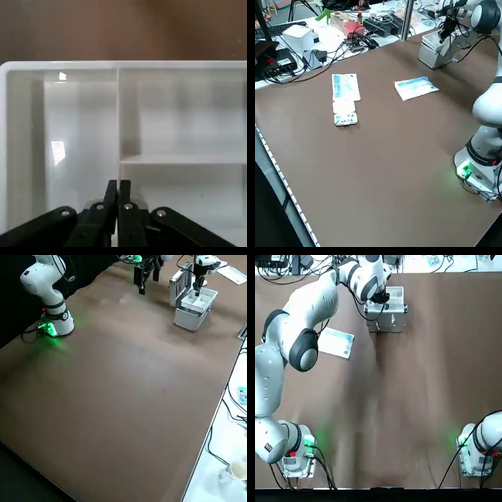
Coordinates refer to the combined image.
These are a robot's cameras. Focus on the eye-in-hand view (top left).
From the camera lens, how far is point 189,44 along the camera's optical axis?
0.31m

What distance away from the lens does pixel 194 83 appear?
0.17 meters

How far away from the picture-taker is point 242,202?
176 mm

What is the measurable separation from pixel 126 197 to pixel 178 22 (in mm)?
295

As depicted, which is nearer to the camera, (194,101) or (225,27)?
(194,101)

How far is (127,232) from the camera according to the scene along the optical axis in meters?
0.08

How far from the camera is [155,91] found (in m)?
0.17

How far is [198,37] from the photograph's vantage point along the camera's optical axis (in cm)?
31.4

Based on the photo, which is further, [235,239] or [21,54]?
[21,54]

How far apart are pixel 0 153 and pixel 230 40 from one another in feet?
1.14

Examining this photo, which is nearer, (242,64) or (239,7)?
(242,64)

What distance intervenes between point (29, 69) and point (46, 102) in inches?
1.37

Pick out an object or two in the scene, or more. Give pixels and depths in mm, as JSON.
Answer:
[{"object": "white partition", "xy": [171, 113], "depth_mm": 176}]

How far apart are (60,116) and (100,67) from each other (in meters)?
0.06

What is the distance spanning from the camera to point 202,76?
0.549ft

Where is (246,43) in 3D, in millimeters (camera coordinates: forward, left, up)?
(316, -200, 130)

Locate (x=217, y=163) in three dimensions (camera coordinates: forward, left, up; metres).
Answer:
(0.172, -0.083, -0.035)

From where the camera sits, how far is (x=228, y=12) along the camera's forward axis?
0.32 metres
